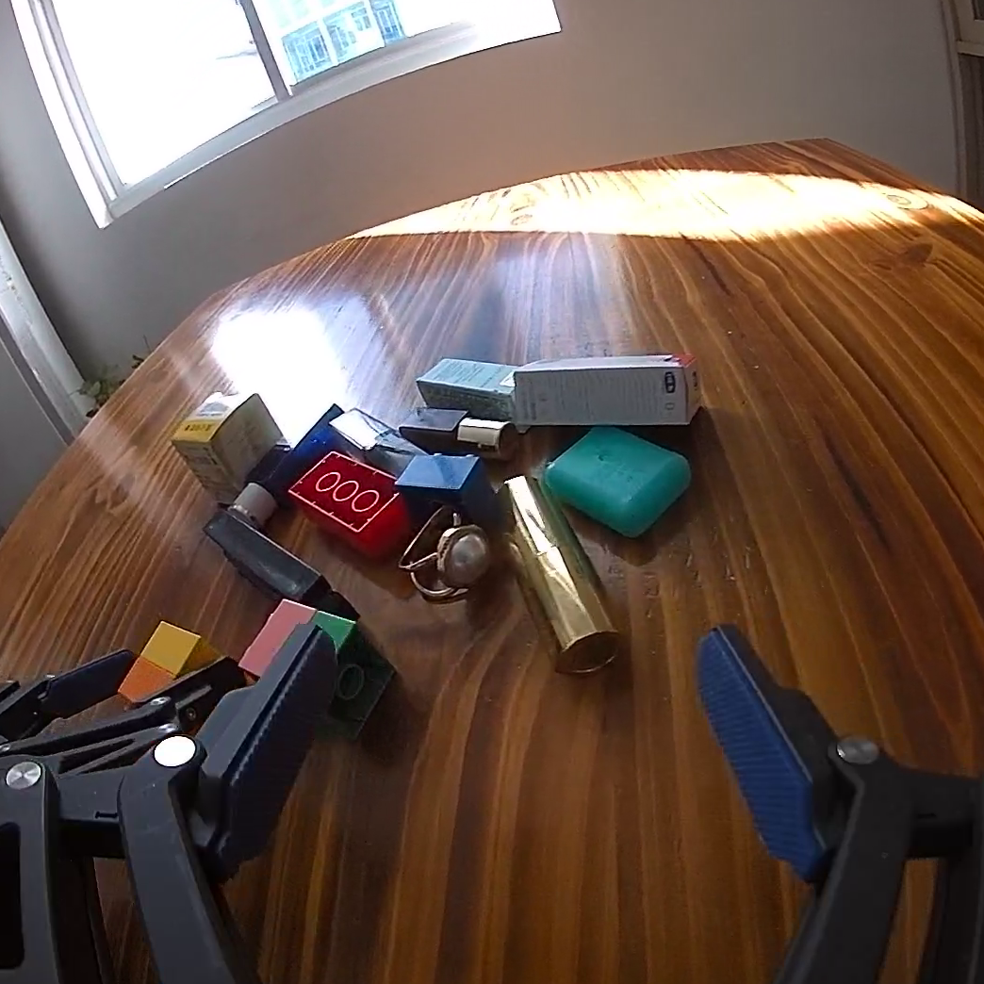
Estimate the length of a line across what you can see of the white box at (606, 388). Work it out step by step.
True size ≈ 2.8 cm
Endpoints: (605, 357), (608, 424)
Size in pixels = √((608 − 605)² + (424 − 357)²) = 67 px
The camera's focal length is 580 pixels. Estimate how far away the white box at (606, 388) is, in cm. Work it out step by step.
Distance = focal length × true size / size in pixels = 580 × 2.8 / 67 = 24.2 cm
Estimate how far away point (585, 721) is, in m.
0.165
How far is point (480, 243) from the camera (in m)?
0.544
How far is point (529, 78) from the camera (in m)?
1.017
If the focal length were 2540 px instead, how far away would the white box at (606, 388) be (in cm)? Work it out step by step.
Distance = focal length × true size / size in pixels = 2540 × 2.8 / 67 = 106.1 cm
